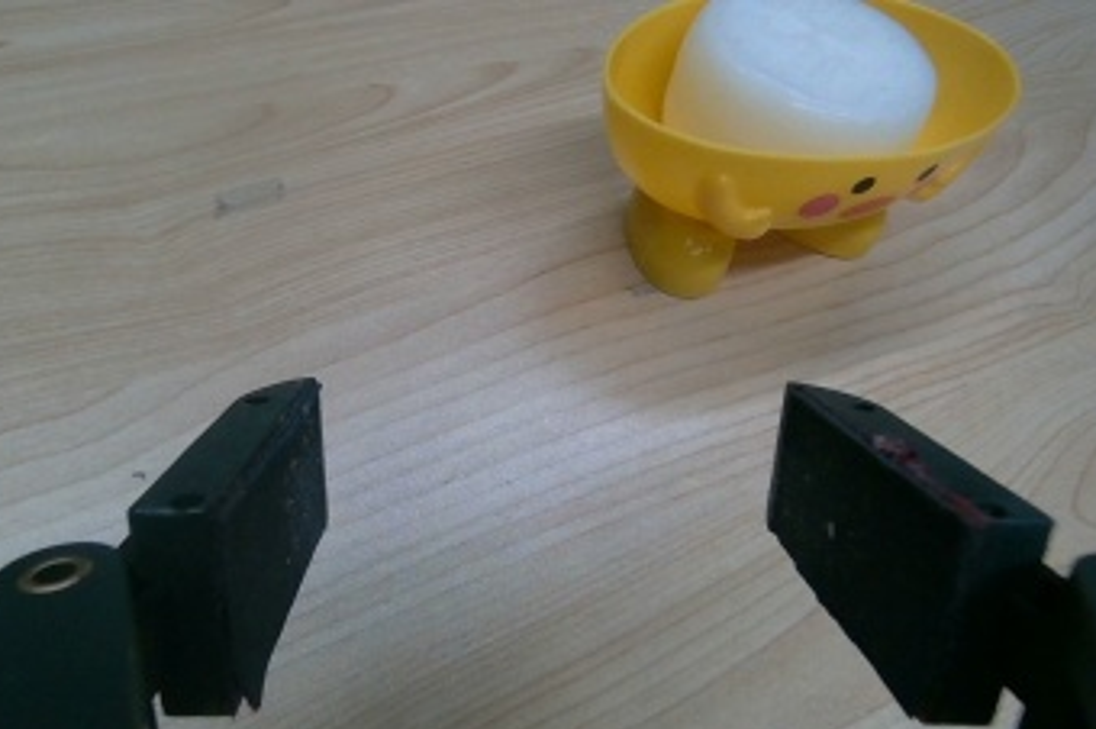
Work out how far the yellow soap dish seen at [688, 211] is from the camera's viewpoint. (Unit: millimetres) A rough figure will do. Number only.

183

